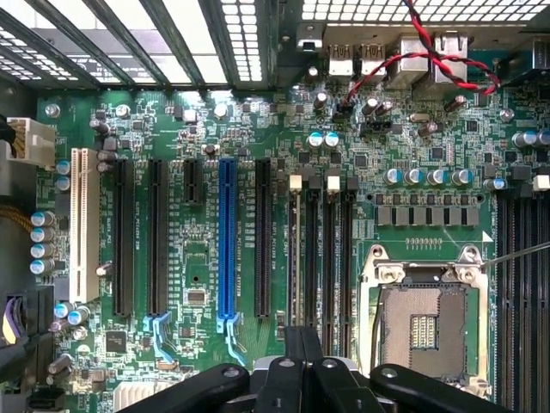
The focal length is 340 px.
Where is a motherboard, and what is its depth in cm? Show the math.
Pixel: (218, 219)
Opposite edges: (36, 253), (498, 238)
Apparent size = sqrt((498 - 36)^2 + (253 - 238)^2) = 462 px
Real size ≈ 27.0 cm
Depth = focal length * real size / apparent size = 340 * 27.0 / 462 = 19.9 cm
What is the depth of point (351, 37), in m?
0.176
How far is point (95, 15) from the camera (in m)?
0.129
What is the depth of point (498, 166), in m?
0.201
